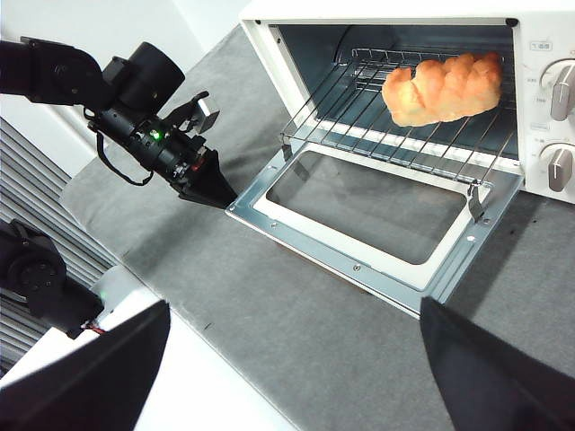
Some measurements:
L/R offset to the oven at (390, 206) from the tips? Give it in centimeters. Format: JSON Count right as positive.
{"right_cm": 10.9}
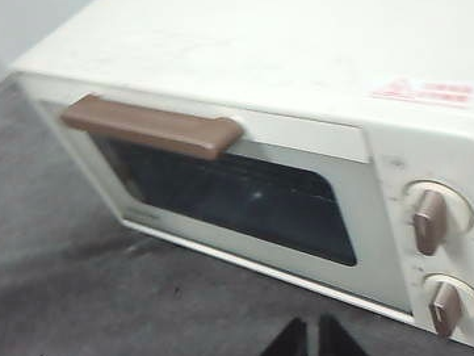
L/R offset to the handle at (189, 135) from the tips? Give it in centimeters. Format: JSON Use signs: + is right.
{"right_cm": -6.8}
